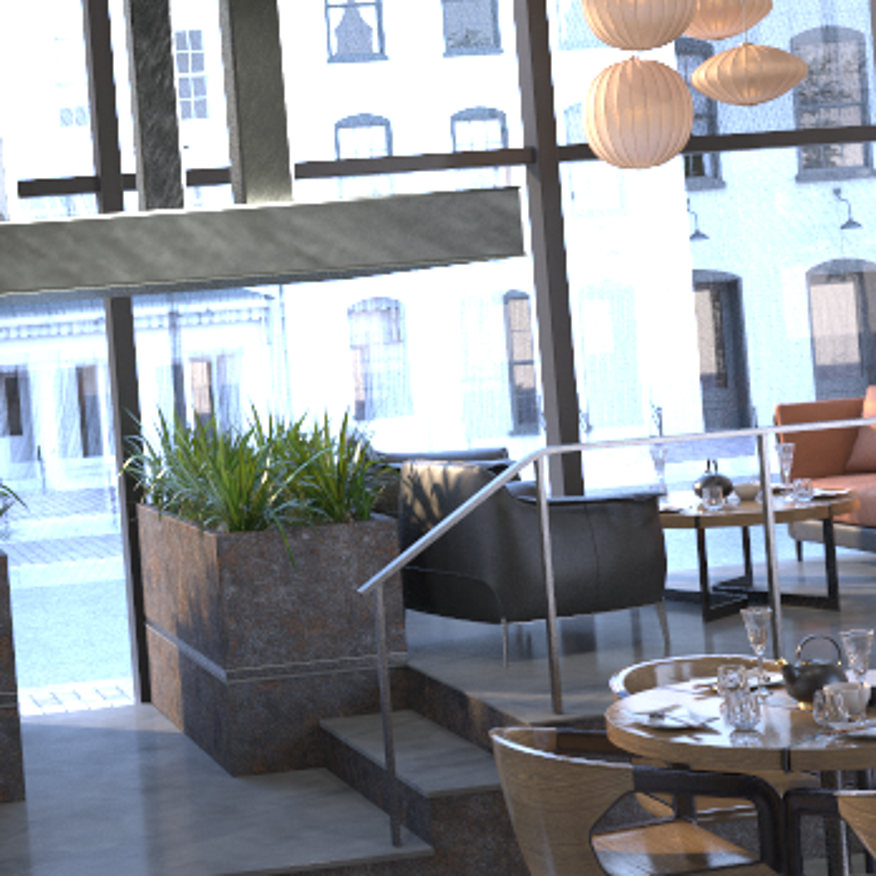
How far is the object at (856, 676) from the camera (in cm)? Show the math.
Edge pixels: (858, 628), (858, 713)
True span: about 21.1 cm
Span in the image = 713 - 628 = 85 px
Focal length: about 2230 px
Depth = focal length * true span / span in the image = 2230 * 21.1 / 85 = 553.6 cm
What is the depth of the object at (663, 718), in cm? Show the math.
Edge pixels: (619, 716), (708, 717)
True span: about 22.8 cm
Span in the image = sqrt((708 - 619)^2 + (717 - 716)^2) = 89 px
Depth = focal length * true span / span in the image = 2230 * 22.8 / 89 = 571.3 cm
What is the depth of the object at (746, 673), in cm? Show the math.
Edge pixels: (686, 683), (783, 677)
True span: about 27.0 cm
Span in the image = sqrt((783 - 686)^2 + (683 - 677)^2) = 97 px
Depth = focal length * true span / span in the image = 2230 * 27.0 / 97 = 620.7 cm
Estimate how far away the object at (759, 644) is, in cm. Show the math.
Edge pixels: (755, 605), (771, 686)
True span: about 22.3 cm
Span in the image = sqrt((771 - 755)^2 + (686 - 605)^2) = 83 px
Depth = focal length * true span / span in the image = 2230 * 22.3 / 83 = 599.1 cm
